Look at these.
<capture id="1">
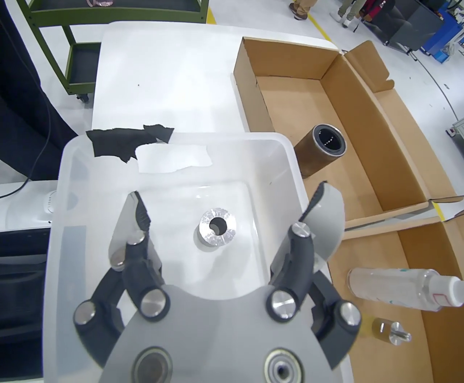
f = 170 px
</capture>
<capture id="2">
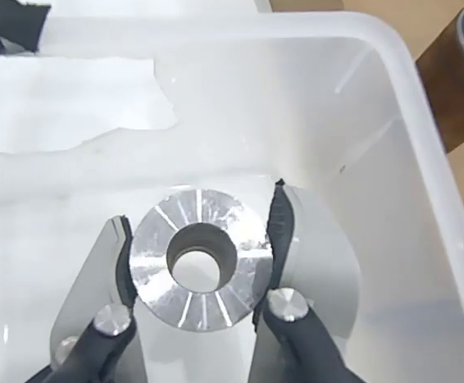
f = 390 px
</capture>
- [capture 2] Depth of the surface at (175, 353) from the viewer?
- Relative to the camera, the surface at (175, 353) sits at a depth of 17.5 cm.
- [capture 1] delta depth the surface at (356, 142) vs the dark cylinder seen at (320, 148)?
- Taking the dark cylinder seen at (320, 148) as the reference, the surface at (356, 142) is farther away by 10.3 cm.
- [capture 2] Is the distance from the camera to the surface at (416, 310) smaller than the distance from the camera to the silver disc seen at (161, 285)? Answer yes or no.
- No.
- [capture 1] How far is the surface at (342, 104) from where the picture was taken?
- In camera coordinates, the surface at (342, 104) has a depth of 32.6 cm.
